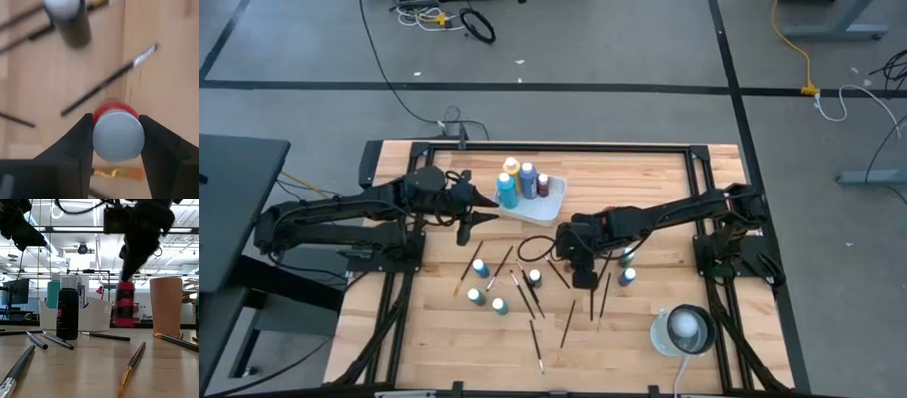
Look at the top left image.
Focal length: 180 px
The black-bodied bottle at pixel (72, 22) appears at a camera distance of 0.146 metres.
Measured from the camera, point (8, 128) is 0.217 metres away.
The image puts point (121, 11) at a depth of 0.212 metres.
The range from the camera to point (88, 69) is 0.214 metres.
